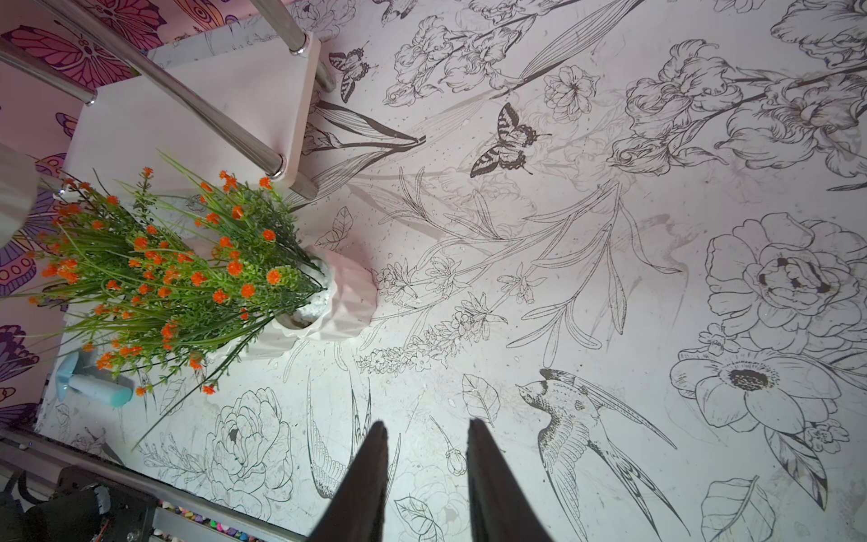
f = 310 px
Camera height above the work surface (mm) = 316
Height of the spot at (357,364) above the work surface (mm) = 0
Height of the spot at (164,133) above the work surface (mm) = 67
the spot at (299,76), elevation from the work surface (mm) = 66
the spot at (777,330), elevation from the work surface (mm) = 0
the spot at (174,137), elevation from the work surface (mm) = 66
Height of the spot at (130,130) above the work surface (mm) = 67
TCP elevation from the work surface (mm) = 217
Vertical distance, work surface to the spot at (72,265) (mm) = 170
